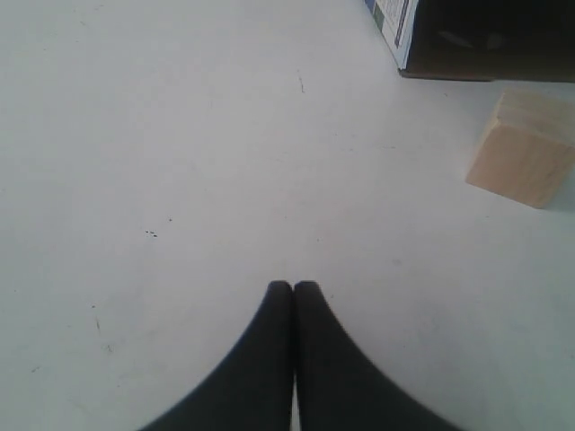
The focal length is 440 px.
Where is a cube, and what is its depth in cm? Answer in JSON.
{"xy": [526, 148], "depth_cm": 31.9}
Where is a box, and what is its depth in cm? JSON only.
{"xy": [485, 37], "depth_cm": 52.3}
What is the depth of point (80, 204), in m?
0.31
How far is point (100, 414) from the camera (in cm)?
21.5
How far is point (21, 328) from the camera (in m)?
0.24
